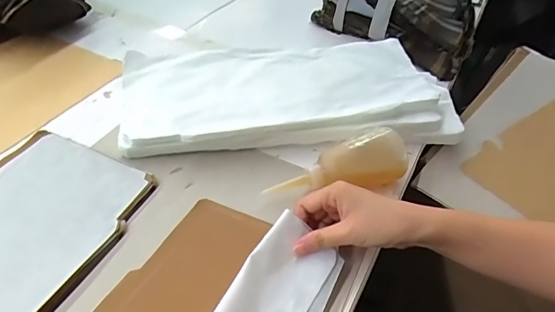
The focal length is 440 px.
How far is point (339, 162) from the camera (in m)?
0.487
